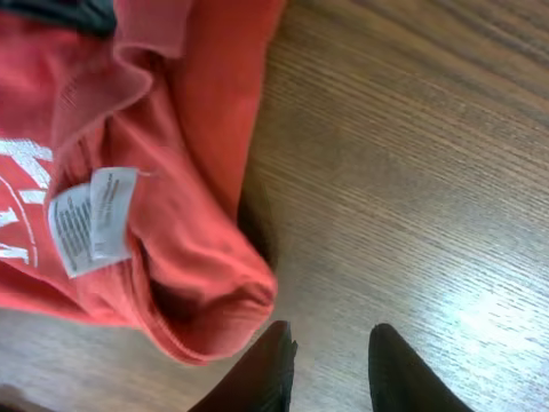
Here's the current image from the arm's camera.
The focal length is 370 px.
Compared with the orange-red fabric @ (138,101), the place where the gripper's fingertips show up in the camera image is lower.
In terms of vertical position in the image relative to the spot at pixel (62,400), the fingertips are further up.
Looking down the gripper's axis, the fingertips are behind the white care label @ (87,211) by 7.5 centimeters.
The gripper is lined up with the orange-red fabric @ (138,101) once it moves 7.6 centimeters to the left and 4.8 centimeters up.
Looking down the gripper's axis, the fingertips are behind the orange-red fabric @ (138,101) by 7.8 centimeters.
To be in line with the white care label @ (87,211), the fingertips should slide 10.7 centimeters to the left.
